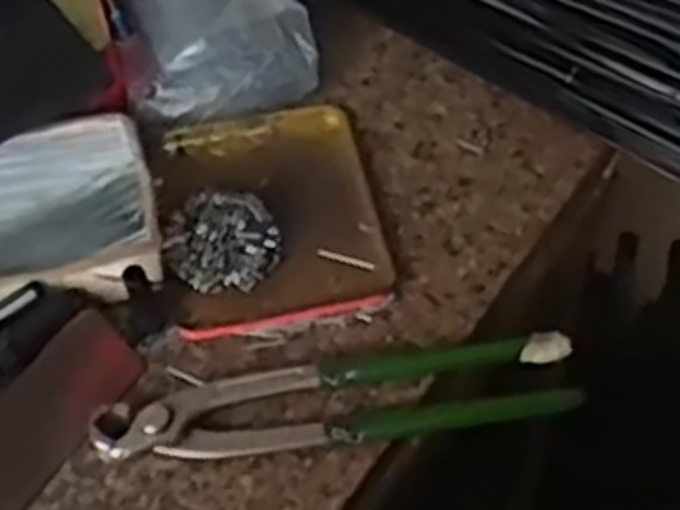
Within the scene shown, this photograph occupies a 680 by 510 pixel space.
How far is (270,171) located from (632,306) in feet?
2.587

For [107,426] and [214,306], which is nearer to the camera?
[107,426]

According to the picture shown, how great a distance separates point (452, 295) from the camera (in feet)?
1.741

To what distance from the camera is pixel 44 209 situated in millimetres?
535

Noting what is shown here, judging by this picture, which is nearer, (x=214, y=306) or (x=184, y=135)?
(x=214, y=306)

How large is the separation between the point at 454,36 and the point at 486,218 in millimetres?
109

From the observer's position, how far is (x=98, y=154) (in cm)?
54.7

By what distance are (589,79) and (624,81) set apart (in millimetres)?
18

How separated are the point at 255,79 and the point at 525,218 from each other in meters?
0.148

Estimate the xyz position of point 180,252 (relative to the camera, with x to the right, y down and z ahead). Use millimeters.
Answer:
(-71, -1, 528)

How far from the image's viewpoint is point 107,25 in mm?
570

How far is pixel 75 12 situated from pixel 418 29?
0.575 ft

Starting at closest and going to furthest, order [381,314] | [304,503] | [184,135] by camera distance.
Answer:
[304,503] < [381,314] < [184,135]

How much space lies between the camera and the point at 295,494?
0.476 meters

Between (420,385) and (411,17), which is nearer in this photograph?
(420,385)

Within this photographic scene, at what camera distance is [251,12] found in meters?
0.576

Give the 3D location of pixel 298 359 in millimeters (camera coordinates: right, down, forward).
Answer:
(-18, 45, 512)

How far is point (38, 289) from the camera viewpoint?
0.502 meters

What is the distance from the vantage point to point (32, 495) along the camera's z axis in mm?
479

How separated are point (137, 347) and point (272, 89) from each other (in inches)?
5.93

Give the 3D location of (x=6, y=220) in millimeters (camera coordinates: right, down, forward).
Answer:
(-150, -16, 530)

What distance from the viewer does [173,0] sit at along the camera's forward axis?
581 mm

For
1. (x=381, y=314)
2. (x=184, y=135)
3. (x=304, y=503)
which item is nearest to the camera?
(x=304, y=503)
